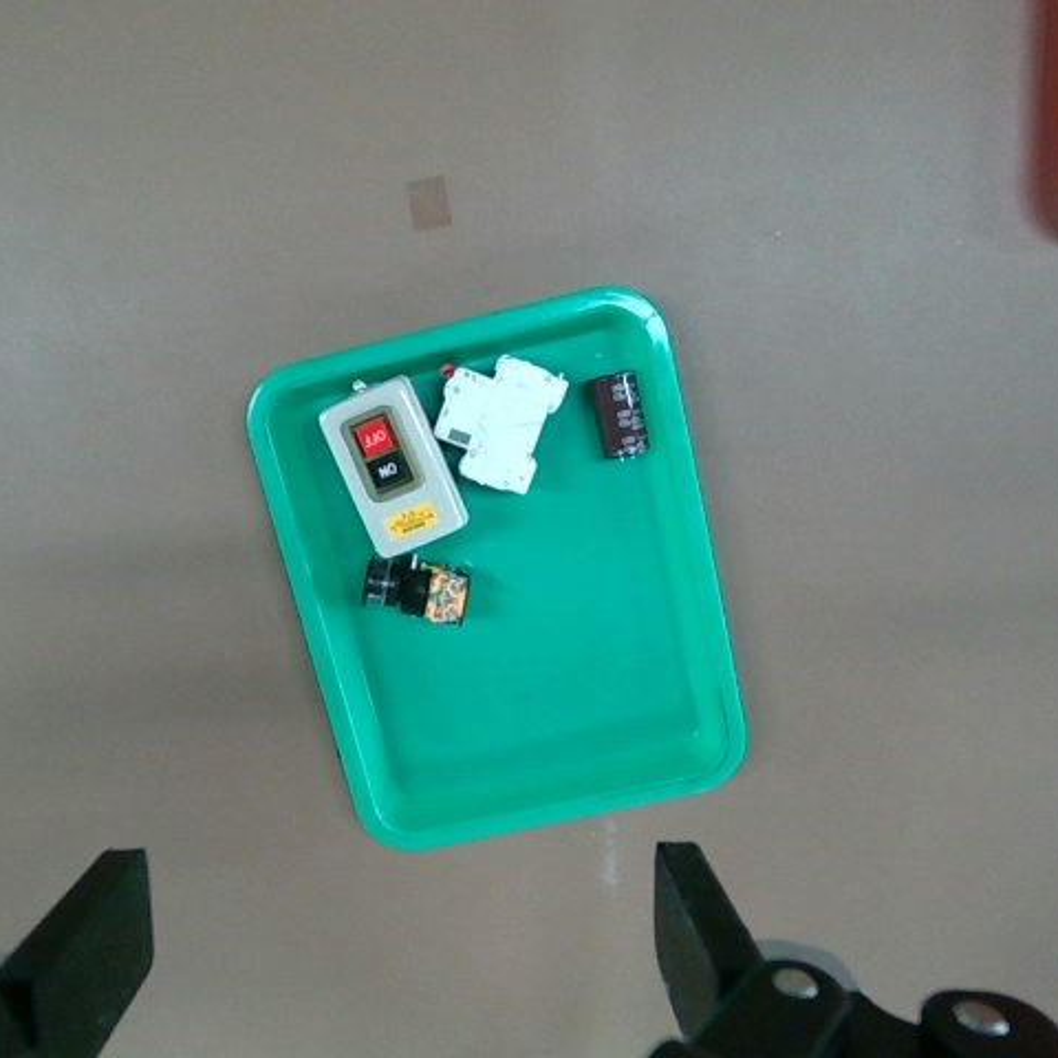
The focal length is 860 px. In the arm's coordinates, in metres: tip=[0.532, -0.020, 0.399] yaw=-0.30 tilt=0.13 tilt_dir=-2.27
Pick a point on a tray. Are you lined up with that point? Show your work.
Tray: at (578, 695)
Where the gripper would land: (475, 508)
Offset right in the image ≈ 0.067 m
Offset up in the image ≈ -0.130 m
Image right, in the arm's axes = (cos(yaw), sin(yaw)) = (cos(-0.30), sin(-0.30)) = (0.955, -0.296)
Image up, in the arm's axes = (-sin(yaw), cos(yaw)) = (0.296, 0.955)
Move = offset right × image right + offset up × image up = 0.067 × (0.955, -0.296) + (-0.130) × (0.296, 0.955) = (0.026, -0.144) m
New position = tip + move = (0.532, -0.020) + (0.026, -0.144) = (0.558, -0.164) m
Length of the move = √(0.026² + (-0.144)²) = 0.146 m
Lined up (within 0.02 m)? 0.146 ≥ 0.02, so no
